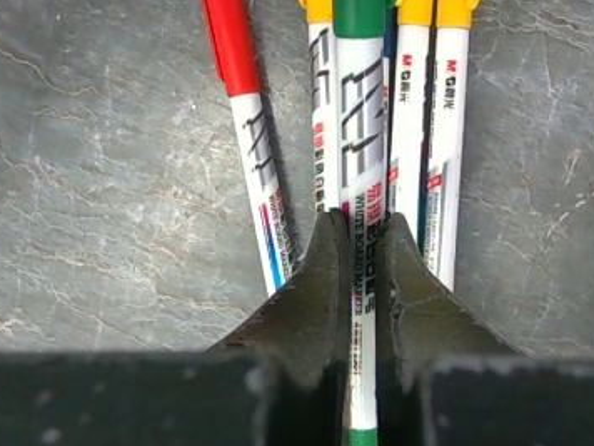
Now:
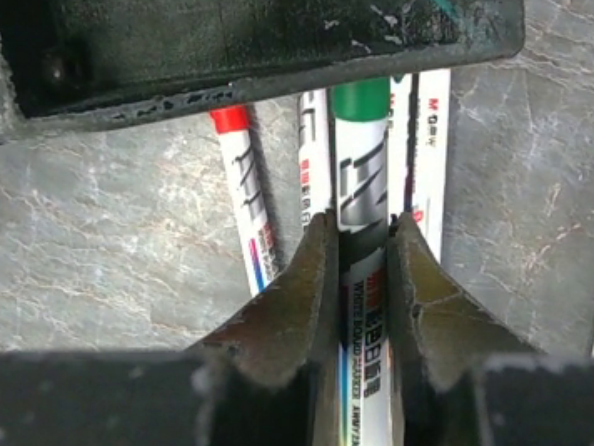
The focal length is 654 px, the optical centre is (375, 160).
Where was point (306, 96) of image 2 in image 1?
[321, 53]
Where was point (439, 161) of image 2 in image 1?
[457, 124]
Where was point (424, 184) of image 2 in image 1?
[441, 148]
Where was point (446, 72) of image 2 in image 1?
[464, 32]
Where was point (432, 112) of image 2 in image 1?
[451, 74]
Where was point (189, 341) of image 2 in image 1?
[198, 315]
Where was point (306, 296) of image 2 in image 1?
on the gripper
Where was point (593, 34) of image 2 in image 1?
out of view
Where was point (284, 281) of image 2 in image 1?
on the gripper
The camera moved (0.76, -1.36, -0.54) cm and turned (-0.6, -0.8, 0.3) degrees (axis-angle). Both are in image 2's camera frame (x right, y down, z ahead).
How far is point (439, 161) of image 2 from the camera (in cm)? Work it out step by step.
In image 1: (457, 124)
Lens distortion: small
With the camera's turn undone = (457, 124) rotated by (0.6, 0.8, -0.3) degrees = (466, 117)
Shift in y = 117 - 161 = -44 px
Pixels from centre = 117 - 160 = -43 px
Depth = (focal length * move down - pixels from centre * move ahead) / shift = (654 * (-1.36) - (-43) * (-0.54)) / (-44) = (-889.44 - 23.22) / (-44) = -912.66 / (-44) = 20.7 cm
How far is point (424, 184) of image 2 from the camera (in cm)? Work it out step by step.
In image 1: (441, 148)
Lens distortion: small
With the camera's turn undone = (441, 148) rotated by (0.6, 0.8, -0.3) degrees = (450, 141)
Shift in y = 141 - 184 = -43 px
Pixels from centre = 141 - 160 = -19 px
Depth = (focal length * move down - pixels from centre * move ahead) / shift = (654 * (-1.36) - (-19) * (-0.54)) / (-43) = (-889.44 - 10.26) / (-43) = -899.7 / (-43) = 20.9 cm
